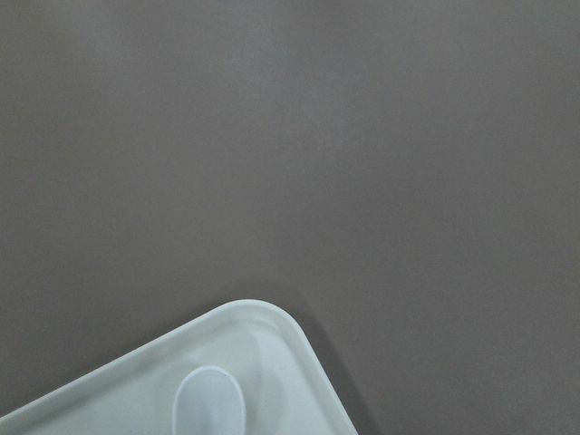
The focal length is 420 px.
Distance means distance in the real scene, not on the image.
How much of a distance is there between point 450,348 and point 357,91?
0.183 meters

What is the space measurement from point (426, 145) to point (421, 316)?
11.8 centimetres

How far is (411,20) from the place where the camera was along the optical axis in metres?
0.331

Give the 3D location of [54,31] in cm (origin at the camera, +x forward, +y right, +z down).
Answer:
(30.0, -16.8, -13.5)

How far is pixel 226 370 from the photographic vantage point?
0.755 ft

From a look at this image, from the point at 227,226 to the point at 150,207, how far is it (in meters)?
0.049

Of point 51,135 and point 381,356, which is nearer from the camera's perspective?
point 381,356

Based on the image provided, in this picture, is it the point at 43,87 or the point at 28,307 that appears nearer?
the point at 28,307

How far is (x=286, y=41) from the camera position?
31.4 cm

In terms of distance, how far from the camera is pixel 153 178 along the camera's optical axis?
26.7 cm

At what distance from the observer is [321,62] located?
31.0 cm

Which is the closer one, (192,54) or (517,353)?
(517,353)

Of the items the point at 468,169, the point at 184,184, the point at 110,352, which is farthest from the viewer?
the point at 468,169

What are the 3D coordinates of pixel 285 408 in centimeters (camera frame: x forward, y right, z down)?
(22.6, -0.3, 10.1)

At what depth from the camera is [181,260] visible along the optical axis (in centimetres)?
25.1

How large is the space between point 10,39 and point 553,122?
394 mm

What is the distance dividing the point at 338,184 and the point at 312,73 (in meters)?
0.089

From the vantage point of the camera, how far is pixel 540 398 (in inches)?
9.49

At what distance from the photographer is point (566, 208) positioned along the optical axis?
285mm

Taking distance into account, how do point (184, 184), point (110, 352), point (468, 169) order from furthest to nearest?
1. point (468, 169)
2. point (184, 184)
3. point (110, 352)

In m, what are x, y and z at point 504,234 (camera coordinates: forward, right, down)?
(0.275, 0.140, 0.009)

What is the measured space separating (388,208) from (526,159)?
0.110m

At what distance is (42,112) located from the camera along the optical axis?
27.7 cm
